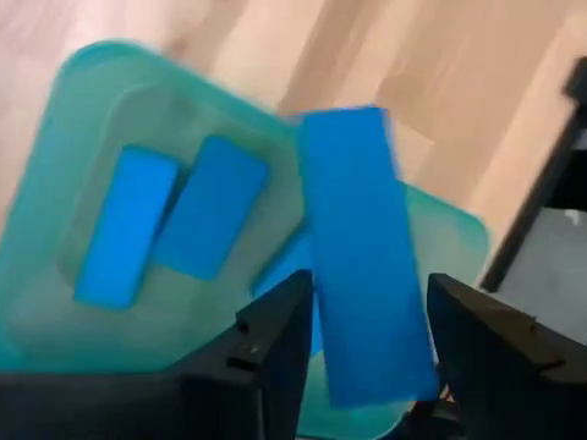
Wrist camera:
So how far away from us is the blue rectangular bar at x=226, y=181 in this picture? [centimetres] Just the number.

17.8

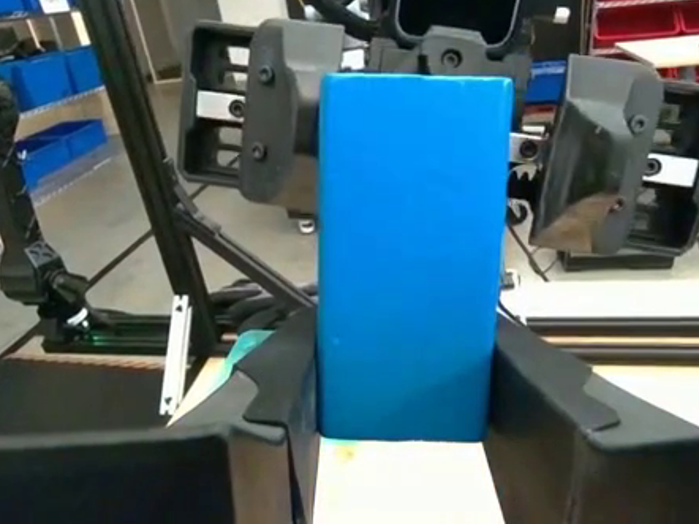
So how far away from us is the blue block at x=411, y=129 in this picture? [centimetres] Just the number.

7.8

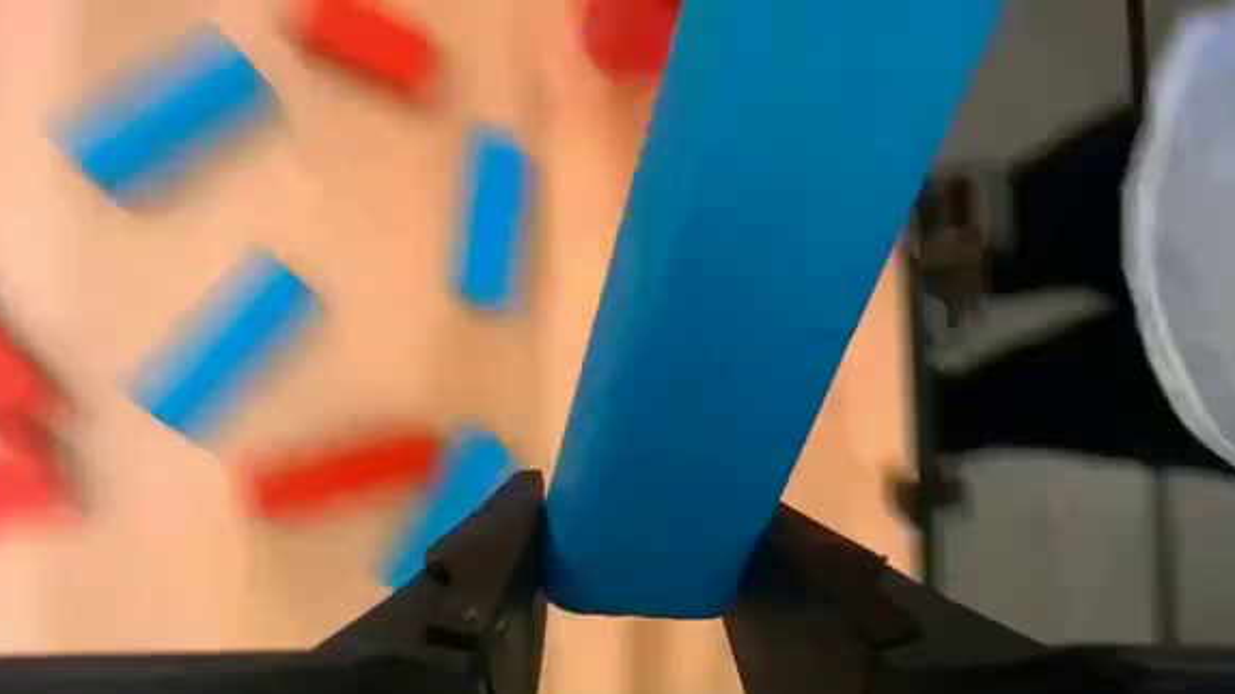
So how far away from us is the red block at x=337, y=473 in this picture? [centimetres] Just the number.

28.6

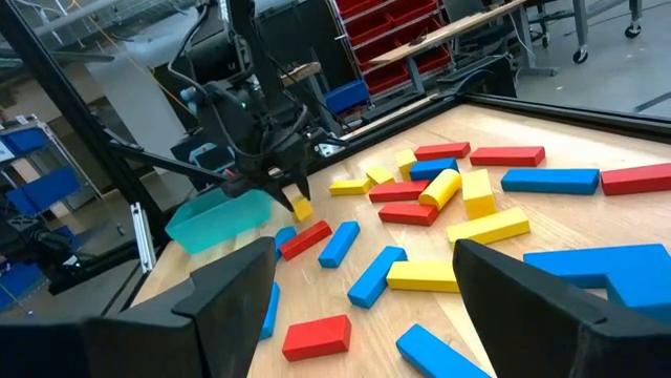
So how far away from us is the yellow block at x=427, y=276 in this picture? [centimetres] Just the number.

31.3

